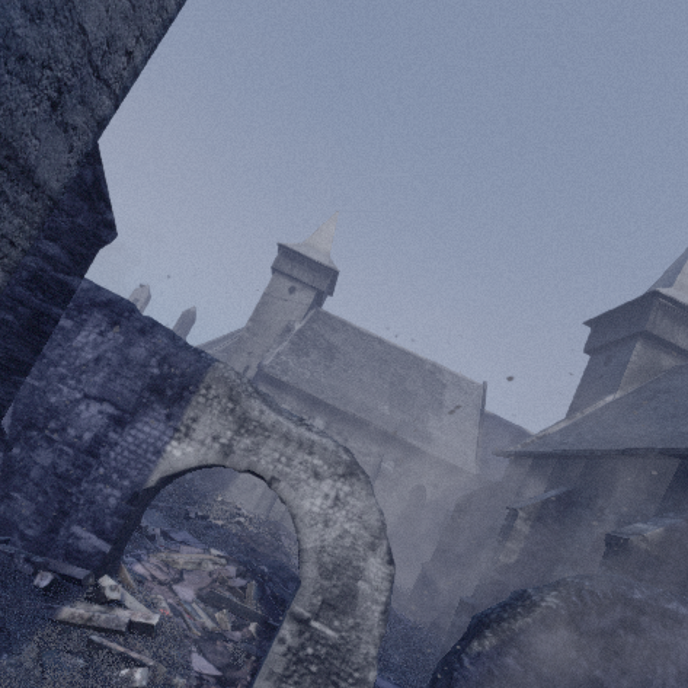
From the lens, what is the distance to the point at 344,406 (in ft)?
84.4

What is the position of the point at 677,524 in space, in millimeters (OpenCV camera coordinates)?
(6202, 3435, 9028)

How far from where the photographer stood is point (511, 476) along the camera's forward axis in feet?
57.0

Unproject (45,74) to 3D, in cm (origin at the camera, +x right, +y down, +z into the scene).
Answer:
(-132, -118, 204)

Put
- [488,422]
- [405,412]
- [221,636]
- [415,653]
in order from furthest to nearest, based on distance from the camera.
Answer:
[488,422] > [405,412] > [415,653] > [221,636]

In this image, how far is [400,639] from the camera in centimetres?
1232

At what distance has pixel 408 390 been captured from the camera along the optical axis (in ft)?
94.5

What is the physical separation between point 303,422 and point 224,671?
13.5 ft

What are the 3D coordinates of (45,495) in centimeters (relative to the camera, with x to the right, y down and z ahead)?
(-483, 246, 701)

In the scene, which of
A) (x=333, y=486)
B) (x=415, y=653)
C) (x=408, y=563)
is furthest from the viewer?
(x=408, y=563)

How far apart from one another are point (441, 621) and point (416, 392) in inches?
572

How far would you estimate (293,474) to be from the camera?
7156 millimetres

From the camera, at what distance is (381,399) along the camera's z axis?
90.1ft

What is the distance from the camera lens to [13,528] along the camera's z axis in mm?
6826

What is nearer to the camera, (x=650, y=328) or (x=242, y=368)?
(x=650, y=328)

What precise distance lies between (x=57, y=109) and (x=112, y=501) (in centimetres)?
641

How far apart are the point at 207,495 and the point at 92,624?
1404 cm

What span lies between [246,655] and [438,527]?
63.7ft

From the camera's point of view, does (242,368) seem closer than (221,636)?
No

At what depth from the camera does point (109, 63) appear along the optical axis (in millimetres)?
2384

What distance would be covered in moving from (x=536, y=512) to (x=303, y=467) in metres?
8.76

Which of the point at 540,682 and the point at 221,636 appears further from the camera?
the point at 221,636

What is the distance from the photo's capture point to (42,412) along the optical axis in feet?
24.0
